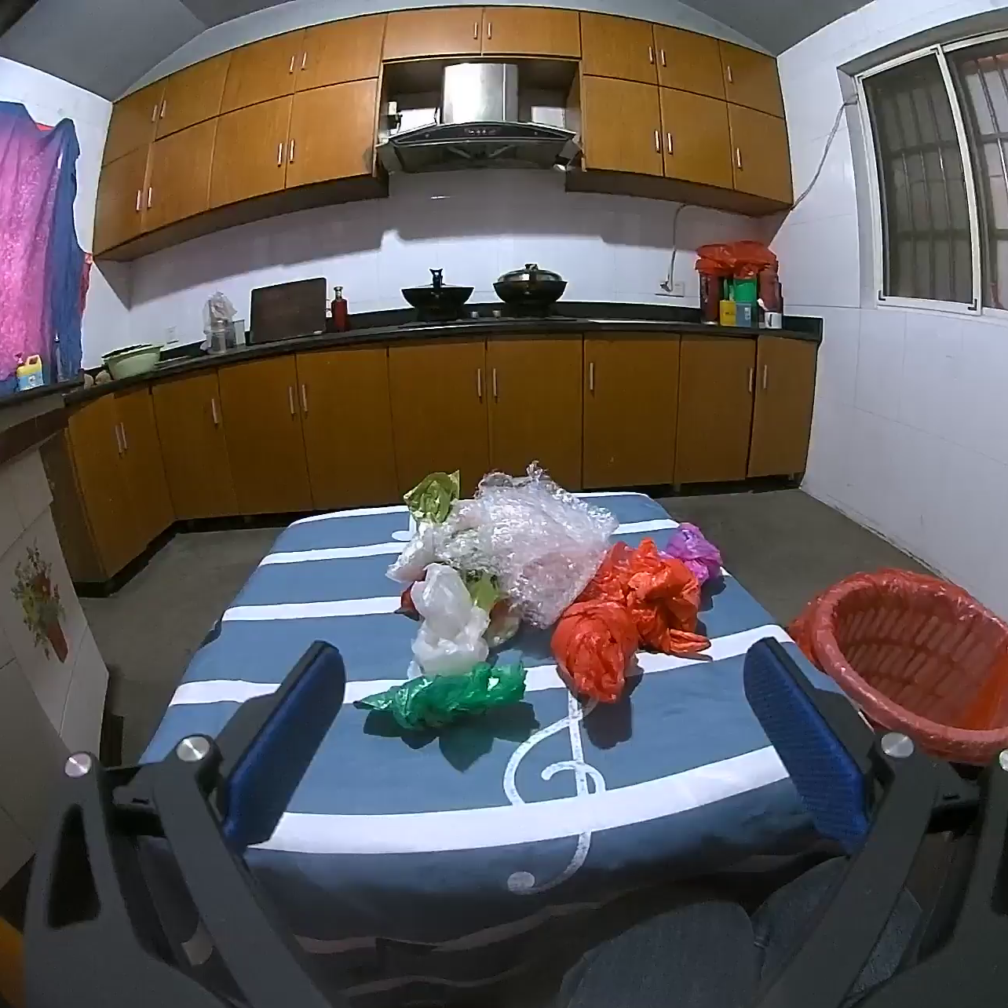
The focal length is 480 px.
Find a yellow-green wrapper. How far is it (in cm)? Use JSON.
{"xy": [433, 491], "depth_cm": 50.1}
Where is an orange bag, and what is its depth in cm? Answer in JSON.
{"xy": [622, 621], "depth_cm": 35.2}
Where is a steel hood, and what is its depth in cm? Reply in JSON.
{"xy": [478, 118], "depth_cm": 155.6}
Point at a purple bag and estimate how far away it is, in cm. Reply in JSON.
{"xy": [696, 550], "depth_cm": 45.7}
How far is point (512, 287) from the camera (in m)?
1.84
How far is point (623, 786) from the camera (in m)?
0.26
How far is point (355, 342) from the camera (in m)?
1.64
